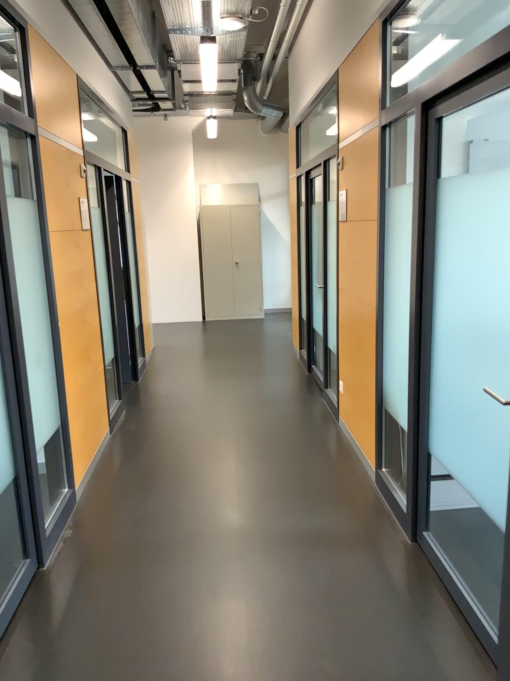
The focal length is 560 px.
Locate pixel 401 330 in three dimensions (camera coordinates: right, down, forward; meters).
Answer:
(0.80, -0.02, 3.07)

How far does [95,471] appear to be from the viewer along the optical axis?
12.2 feet

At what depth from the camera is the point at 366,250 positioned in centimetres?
358

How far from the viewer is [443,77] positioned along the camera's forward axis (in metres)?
2.04

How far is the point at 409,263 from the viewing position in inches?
104

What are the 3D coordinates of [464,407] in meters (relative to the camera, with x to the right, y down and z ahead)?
(0.83, 0.29, 2.22)

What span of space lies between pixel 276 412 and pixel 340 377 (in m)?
0.74

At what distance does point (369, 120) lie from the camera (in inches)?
134

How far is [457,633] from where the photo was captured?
7.19 feet

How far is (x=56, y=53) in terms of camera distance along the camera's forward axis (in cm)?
335

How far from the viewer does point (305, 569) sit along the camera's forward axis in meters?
2.62

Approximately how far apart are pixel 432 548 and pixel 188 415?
8.38ft

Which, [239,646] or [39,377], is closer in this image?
[239,646]

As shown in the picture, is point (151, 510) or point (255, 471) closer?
point (151, 510)

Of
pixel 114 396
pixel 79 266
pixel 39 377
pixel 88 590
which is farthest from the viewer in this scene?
pixel 114 396

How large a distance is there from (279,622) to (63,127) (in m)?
2.84

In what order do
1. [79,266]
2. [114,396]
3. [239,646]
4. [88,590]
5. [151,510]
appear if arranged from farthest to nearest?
1. [114,396]
2. [79,266]
3. [151,510]
4. [88,590]
5. [239,646]

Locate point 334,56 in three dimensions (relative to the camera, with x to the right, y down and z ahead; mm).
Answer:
(611, -2091, 4266)

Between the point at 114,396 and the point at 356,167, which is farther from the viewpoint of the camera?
the point at 114,396

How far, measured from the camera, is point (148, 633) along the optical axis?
225 centimetres

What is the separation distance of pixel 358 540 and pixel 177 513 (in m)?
1.01

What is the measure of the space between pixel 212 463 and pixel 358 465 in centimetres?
97

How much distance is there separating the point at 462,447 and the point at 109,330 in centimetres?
314
